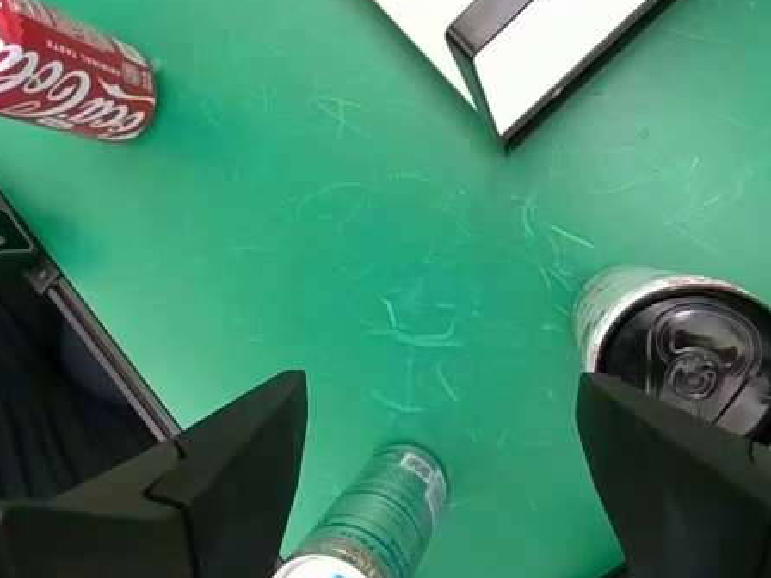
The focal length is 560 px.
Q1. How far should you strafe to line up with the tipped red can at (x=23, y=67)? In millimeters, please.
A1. left 197

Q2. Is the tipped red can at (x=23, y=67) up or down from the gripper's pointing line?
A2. up

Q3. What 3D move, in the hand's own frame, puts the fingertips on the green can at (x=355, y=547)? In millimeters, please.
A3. left 28, down 124, forward 88

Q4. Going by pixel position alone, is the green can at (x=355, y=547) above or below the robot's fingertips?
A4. below

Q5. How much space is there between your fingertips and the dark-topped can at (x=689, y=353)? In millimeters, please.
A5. 89

